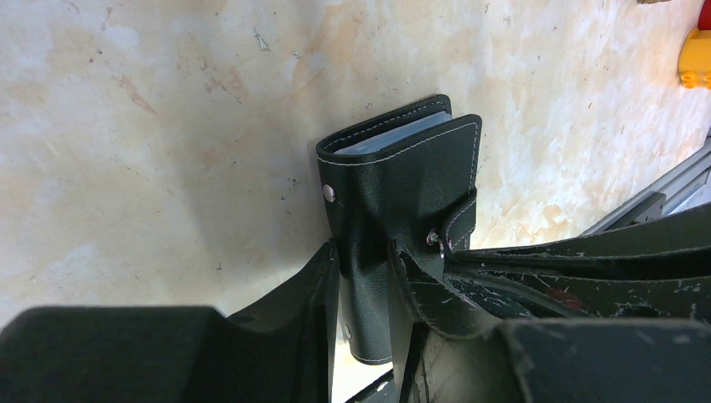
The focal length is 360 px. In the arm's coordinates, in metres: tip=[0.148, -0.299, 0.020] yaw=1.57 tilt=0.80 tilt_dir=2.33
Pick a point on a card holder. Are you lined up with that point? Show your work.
Card holder: at (398, 189)
Spot straight below the gripper: (361, 248)
Gap right in the picture ≈ 0.010 m
Gap up in the picture ≈ 0.026 m
Picture right, in the arm's axes = (cos(yaw), sin(yaw)) = (cos(1.57), sin(1.57)) = (0.001, 1.000)
Picture up, in the arm's axes = (-sin(yaw), cos(yaw)) = (-1.000, 0.001)
Move = gap right × picture right + gap up × picture up = 0.010 × (0.001, 1.000) + 0.026 × (-1.000, 0.001) = (-0.026, 0.010) m
Goal = tip + move = (0.148, -0.299) + (-0.026, 0.010) = (0.122, -0.289) m
Distance to move = √((-0.026)² + 0.010²) = 0.028 m
Lined up (within 0.02 m)? 0.028 ≥ 0.02, so no
